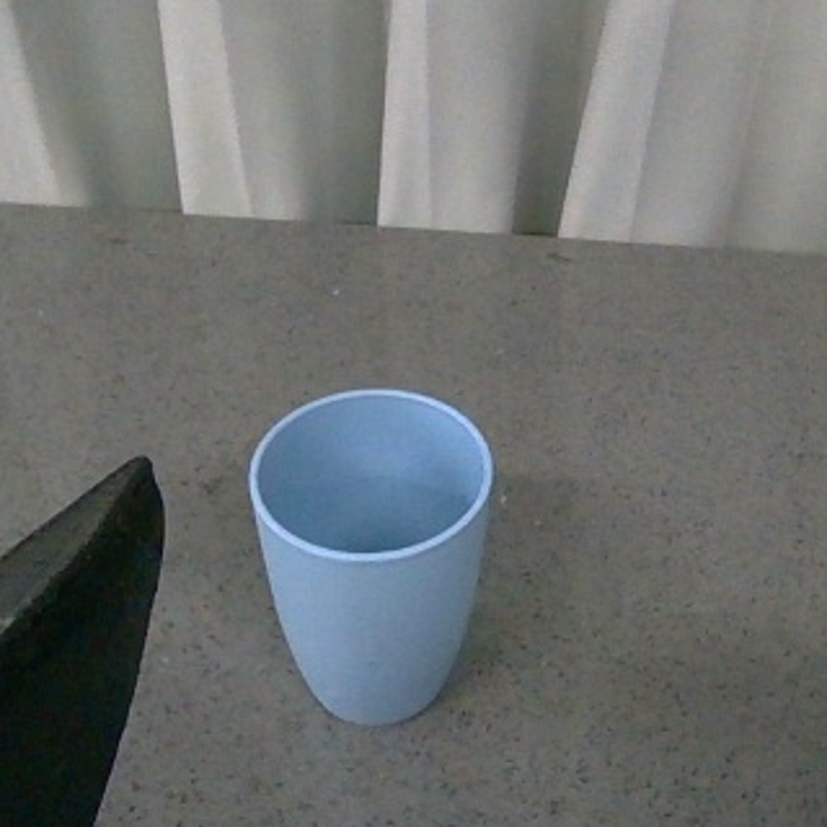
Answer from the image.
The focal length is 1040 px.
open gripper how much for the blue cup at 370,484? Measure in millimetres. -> 67 millimetres
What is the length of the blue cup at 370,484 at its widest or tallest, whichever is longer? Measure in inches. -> 5 inches
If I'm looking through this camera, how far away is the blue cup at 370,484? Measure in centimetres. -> 39 centimetres
